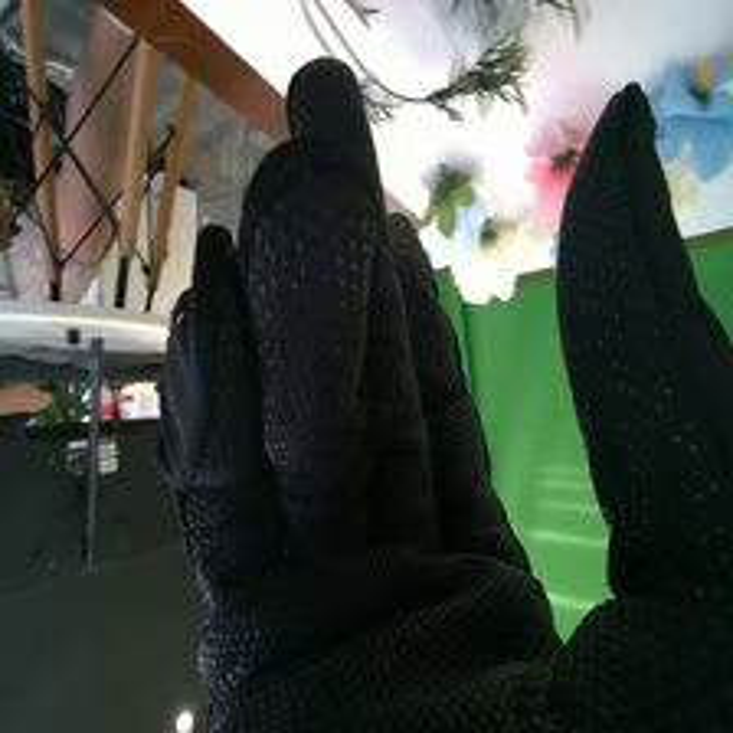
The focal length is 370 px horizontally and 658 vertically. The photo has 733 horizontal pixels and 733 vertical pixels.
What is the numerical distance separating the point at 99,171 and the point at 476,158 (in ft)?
3.152

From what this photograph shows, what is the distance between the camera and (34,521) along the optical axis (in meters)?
0.629

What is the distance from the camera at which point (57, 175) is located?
858mm

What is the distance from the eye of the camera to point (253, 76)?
0.189 m

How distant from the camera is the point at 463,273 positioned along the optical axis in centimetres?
32.7

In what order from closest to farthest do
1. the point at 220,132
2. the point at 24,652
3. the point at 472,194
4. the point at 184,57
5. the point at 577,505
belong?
the point at 184,57
the point at 472,194
the point at 24,652
the point at 577,505
the point at 220,132

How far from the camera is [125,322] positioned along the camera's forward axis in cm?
60.7

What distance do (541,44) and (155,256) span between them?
97.6 cm

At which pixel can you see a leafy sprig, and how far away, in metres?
(489,76), 0.183 metres

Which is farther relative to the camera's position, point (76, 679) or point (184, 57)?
point (76, 679)

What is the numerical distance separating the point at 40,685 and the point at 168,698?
0.207 metres

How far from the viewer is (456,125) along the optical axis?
0.223m

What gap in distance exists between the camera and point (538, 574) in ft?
4.203

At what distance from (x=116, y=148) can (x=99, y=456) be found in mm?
425

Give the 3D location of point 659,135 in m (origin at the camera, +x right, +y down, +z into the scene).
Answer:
(0.156, -0.069, 0.197)

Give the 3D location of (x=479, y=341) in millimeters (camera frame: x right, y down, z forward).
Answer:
(419, -48, 1419)

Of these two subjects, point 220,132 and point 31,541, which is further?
point 220,132

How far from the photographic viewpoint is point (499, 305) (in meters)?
1.383
